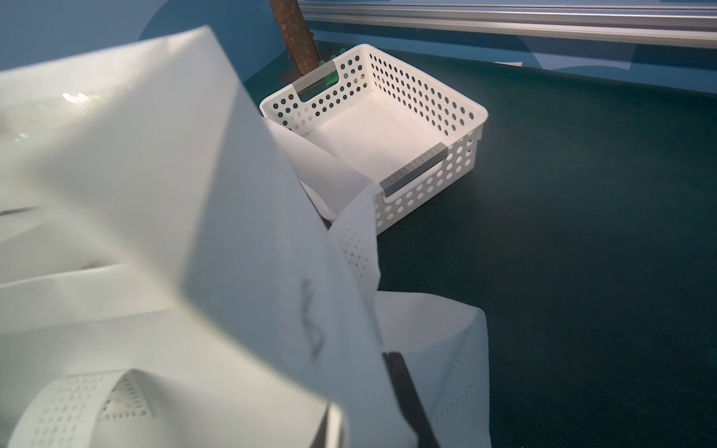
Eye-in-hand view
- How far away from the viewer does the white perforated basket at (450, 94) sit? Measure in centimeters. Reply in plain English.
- From the lens, the white perforated basket at (450, 94) is about 33.6 cm away.
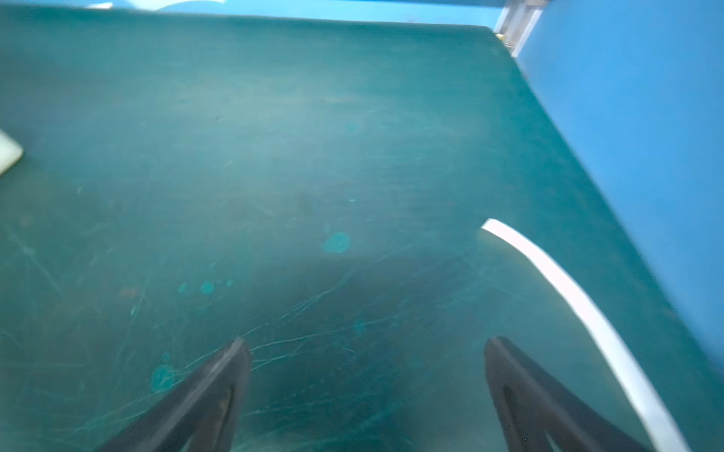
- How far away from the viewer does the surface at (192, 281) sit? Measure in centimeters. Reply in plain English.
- From the lens, the surface at (192, 281) is about 16.9 cm away.
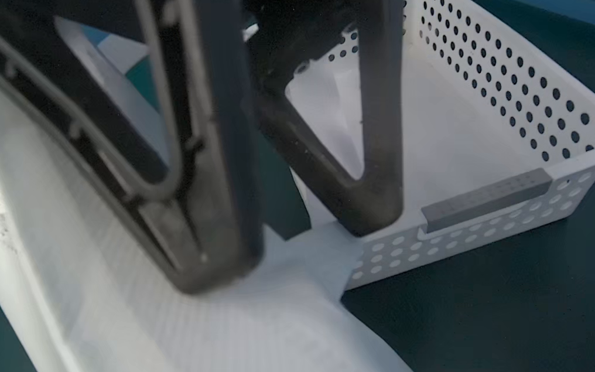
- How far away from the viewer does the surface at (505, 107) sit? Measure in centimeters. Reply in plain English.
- From the lens, the surface at (505, 107) is about 40.2 cm away.
